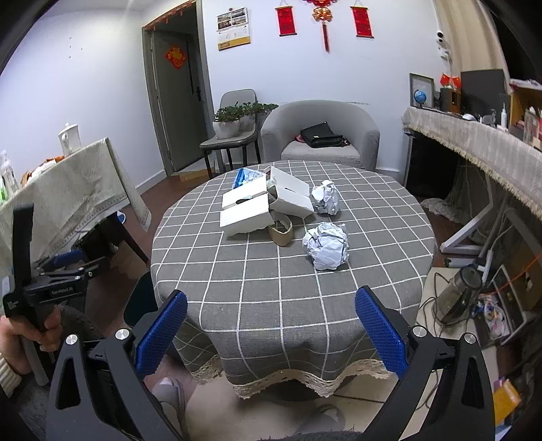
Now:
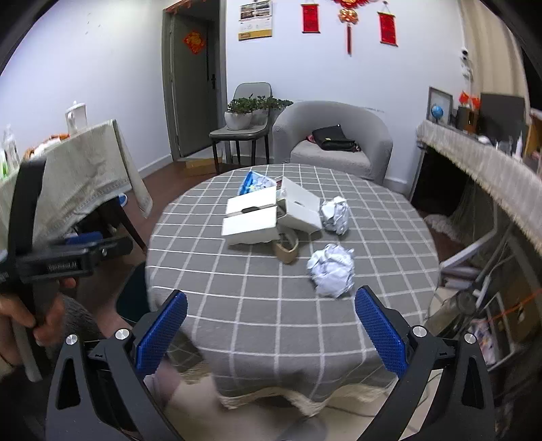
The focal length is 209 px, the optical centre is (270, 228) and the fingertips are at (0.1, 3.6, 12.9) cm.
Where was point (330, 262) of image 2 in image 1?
[323, 236]
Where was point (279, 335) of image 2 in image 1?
[282, 310]
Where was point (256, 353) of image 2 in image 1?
[261, 329]
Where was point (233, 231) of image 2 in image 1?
[230, 222]
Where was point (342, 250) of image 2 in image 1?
[334, 225]
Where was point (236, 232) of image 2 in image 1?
[233, 221]
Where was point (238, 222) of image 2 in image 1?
[234, 212]
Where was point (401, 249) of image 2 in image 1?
[394, 223]
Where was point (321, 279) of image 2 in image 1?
[317, 252]
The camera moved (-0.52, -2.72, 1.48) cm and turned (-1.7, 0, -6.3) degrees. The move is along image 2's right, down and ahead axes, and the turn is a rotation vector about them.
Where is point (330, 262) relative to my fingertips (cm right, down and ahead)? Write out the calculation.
Match in image 1: (323, 236)
Lens distortion: small
Corrected for the turn = (323, 236) rotated by (1.7, 0, 6.3) degrees = (322, 236)
Disparity in y = 236 - 262 = -26 px
Pixels from centre = 236 - 228 = 8 px
Depth = (focal length * move down - pixels from centre * move ahead) / disparity = (209 * (-2.72) - 8 * 1.48) / (-26) = (-568.48 - 11.84) / (-26) = -580.32 / (-26) = 22.3 cm
Right of the camera ≈ 6.6 cm
Down from the camera ≈ 3.7 cm
Offset = (right, down, depth) - fingertips = (6.6, 3.7, 22.3) - (0.1, 3.6, 12.9) = (6.5, 0.1, 9.4) cm
Between the fingers? no
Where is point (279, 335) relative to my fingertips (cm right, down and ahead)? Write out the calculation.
Match in image 1: (282, 310)
Lens distortion: too large to triangulate
Depth by eye ≈ 17.8 cm
Right of the camera ≈ 0.8 cm
Down from the camera ≈ 10.0 cm
Offset = (right, down, depth) - fingertips = (0.8, 10.0, 17.8) - (0.1, 3.6, 12.9) = (0.7, 6.4, 4.9) cm
Between the fingers? no
